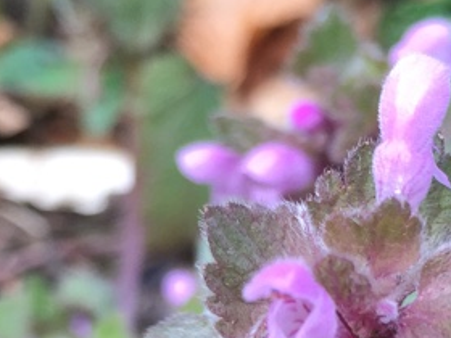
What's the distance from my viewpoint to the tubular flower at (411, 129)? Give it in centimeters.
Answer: 14.2 centimeters
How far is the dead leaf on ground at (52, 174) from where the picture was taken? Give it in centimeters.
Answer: 32.6 centimeters
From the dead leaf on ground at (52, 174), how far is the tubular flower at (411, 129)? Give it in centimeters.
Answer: 19.1 centimeters
